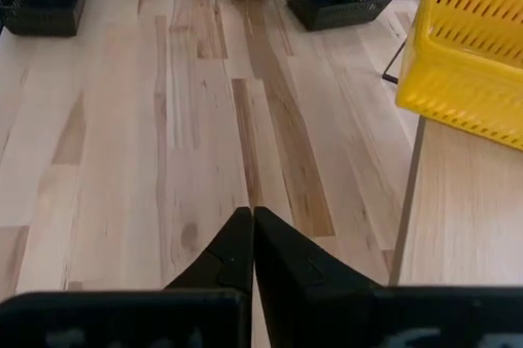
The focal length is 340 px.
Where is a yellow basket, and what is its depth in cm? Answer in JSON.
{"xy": [472, 84], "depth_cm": 21.3}
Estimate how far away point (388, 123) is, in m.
0.449
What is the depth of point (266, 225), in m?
0.089
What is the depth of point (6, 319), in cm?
3.5
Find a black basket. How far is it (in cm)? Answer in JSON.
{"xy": [327, 12], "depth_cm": 51.6}
